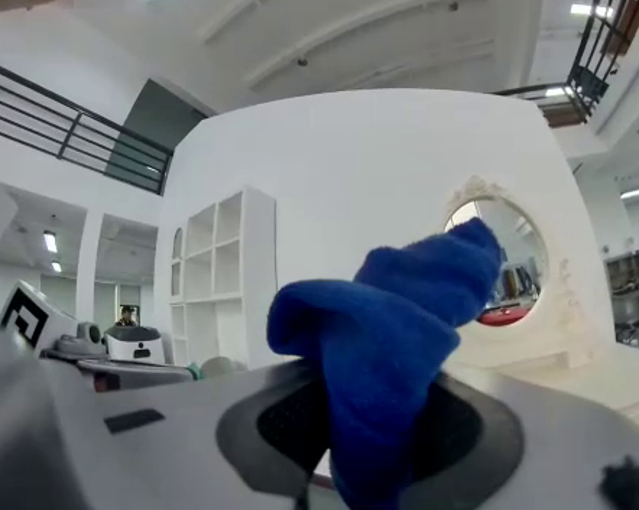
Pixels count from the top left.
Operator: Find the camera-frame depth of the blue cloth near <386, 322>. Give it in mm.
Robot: 62 mm.
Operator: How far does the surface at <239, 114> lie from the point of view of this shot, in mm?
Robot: 2109 mm.
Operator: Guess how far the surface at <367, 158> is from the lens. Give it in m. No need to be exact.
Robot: 1.15 m.
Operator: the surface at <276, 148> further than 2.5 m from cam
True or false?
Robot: False.
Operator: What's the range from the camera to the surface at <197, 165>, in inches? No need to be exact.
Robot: 93 in.
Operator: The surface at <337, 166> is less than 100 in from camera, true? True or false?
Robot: True.
